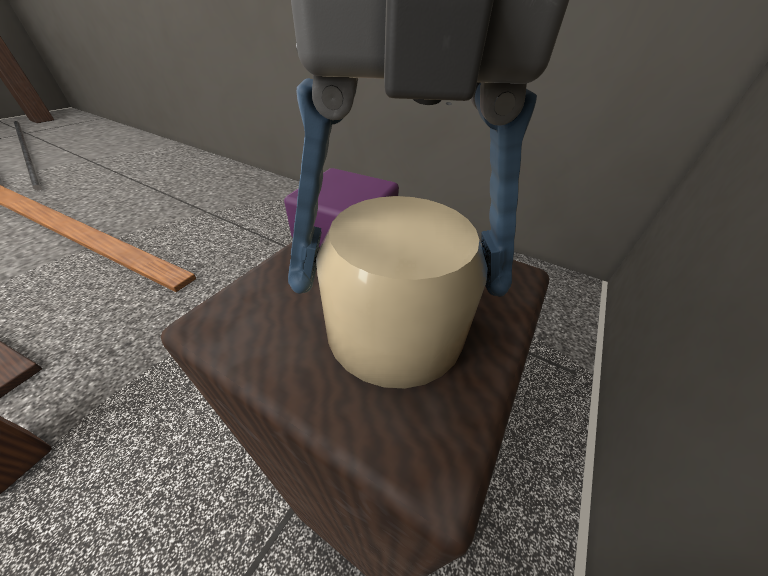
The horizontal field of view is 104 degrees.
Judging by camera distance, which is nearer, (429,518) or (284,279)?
(429,518)

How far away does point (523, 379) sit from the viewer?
3.274 feet

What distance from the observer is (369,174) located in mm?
1710

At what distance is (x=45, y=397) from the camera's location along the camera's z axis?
0.90 meters

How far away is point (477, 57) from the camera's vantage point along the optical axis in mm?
98

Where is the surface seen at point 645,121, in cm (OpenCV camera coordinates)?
(87.7, -55.8, 101.0)

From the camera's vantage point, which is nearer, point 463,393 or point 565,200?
point 463,393

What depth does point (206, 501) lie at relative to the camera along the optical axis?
2.392 ft

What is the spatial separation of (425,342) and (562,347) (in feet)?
3.72

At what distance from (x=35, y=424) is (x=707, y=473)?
1534mm

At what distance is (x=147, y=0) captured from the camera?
1.81 metres

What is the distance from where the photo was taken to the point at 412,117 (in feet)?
4.60

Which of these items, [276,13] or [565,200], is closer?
[565,200]

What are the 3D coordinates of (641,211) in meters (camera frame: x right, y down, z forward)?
(0.990, -0.294, 1.157)

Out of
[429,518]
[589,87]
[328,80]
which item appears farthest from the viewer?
[589,87]

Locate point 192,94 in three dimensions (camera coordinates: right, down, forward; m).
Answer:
(-1.329, -1.343, 2.089)

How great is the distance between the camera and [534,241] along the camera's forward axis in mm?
1441

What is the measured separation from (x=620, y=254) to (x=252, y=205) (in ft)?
6.19

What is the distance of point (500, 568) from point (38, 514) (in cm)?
106.4

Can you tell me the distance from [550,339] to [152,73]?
3.07m

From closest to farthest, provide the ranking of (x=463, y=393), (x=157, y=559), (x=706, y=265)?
1. (x=463, y=393)
2. (x=157, y=559)
3. (x=706, y=265)

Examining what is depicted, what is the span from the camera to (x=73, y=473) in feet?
2.50

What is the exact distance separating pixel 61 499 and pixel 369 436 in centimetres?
102.7
